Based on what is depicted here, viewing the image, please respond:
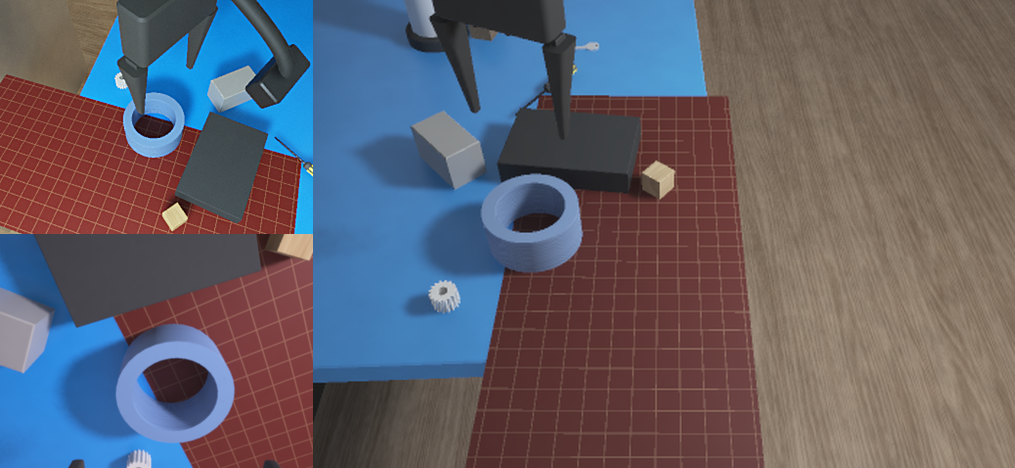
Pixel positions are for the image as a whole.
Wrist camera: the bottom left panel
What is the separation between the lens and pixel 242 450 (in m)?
0.34

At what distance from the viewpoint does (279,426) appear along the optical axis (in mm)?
321

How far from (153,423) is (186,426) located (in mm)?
32

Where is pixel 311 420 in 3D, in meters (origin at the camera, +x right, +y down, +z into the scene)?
(0.177, 0.080, 0.318)

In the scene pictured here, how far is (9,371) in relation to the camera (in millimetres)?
292

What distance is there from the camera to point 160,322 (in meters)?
0.27

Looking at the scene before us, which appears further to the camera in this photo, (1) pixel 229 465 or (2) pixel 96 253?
(1) pixel 229 465

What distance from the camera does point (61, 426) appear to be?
12.55 inches

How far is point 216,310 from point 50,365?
0.573 ft

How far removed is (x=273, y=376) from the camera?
296 millimetres

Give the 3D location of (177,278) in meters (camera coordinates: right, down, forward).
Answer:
(0.017, -0.057, 0.224)

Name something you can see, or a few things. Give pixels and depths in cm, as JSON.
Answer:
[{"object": "gear", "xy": [139, 464], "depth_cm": 31.7}, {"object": "box", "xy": [140, 255], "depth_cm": 21.8}]

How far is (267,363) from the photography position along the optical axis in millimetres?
290

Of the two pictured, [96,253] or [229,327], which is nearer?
[96,253]

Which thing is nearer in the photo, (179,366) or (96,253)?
(96,253)

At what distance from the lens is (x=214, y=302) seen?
0.27 m

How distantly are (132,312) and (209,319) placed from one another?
0.07 metres

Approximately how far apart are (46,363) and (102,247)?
0.14 m
